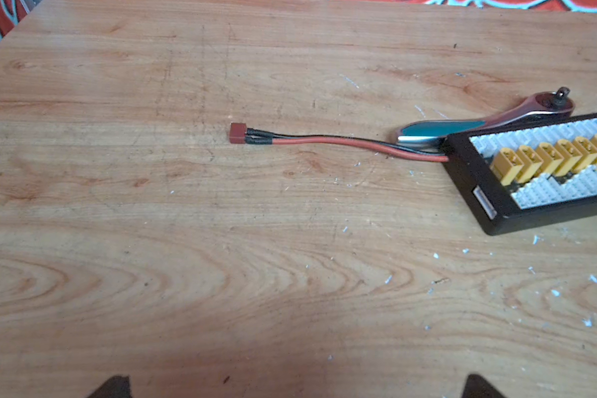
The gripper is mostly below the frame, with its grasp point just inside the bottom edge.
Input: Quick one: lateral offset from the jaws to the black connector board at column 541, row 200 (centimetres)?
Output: Right by 14.5 cm
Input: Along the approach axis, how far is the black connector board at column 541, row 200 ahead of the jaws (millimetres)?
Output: Roughly 112 mm
